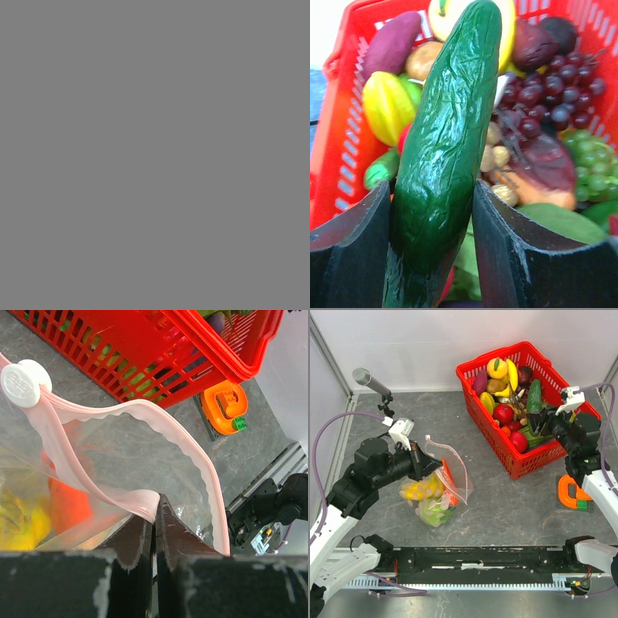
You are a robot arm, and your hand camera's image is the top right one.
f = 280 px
Q: How far would I have to move to get from the surface at (347, 77) to the red basket at (332, 160) in a straight line (centimeters)?
A: 11.3 centimeters
Q: Nearer to camera: the green cucumber at (447, 128), or the red basket at (332, 160)?
A: The green cucumber
Q: The surface at (409, 25) or the surface at (462, 212): which one is farther away from the camera?
A: The surface at (409, 25)
Q: Could you estimate how far the surface at (614, 98) is from the camera (centimeters)?
A: 31.7 centimeters
Q: Say which is nearer to the lens: the surface at (409, 68) or the surface at (507, 176).
A: The surface at (507, 176)
Q: Give me the range from the camera to the surface at (387, 63). Answer in centimeters.
A: 32.1 centimeters
Q: distance from the green cucumber at (447, 128) to the surface at (387, 63) (centimeters)?
A: 23.1 centimeters
Q: What is the distance between the camera and the surface at (347, 77) (centimeters)?
A: 30.2 centimeters
